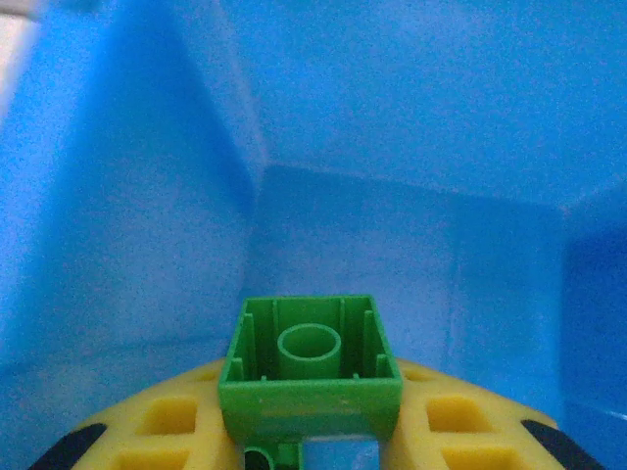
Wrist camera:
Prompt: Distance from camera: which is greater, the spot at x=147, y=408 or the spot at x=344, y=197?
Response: the spot at x=344, y=197

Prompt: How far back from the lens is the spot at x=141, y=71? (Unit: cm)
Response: about 6.6 centimetres

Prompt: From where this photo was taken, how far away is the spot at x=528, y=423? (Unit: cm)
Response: about 6.2 centimetres

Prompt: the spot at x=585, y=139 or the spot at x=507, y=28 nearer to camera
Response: the spot at x=507, y=28

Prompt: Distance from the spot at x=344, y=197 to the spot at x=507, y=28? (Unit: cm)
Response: about 8.9 centimetres

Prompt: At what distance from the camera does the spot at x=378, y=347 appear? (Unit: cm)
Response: about 8.1 centimetres

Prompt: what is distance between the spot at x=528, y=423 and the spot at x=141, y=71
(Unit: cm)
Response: about 8.7 centimetres

